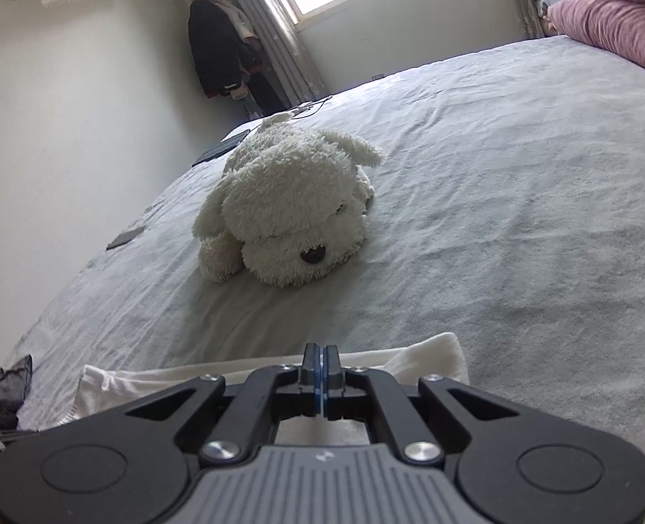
Between the spot at pixel (551, 315) and the spot at pixel (231, 5), the nearer to the camera turns out to be the spot at pixel (551, 315).
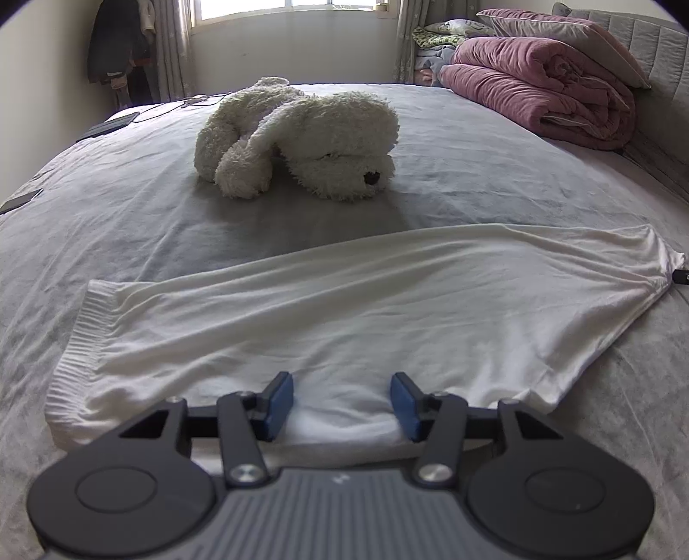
Between the spot at pixel (308, 306) and the spot at pixel (288, 67), the nearer to the camera turns out to be the spot at pixel (308, 306).
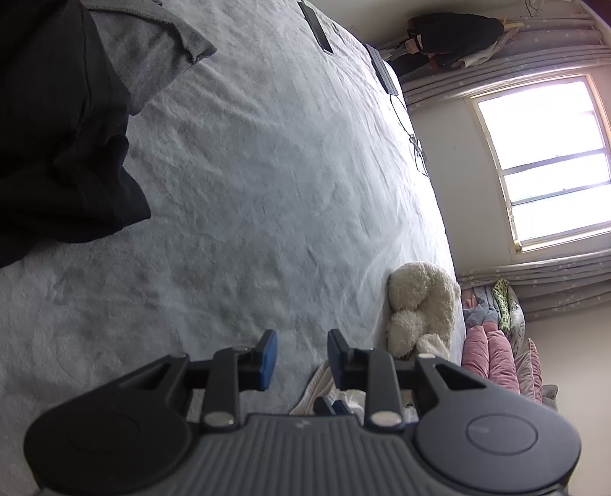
Between the spot at pixel (482, 71) and the spot at pixel (214, 189), the nearer to the camera turns out to be the spot at pixel (214, 189).
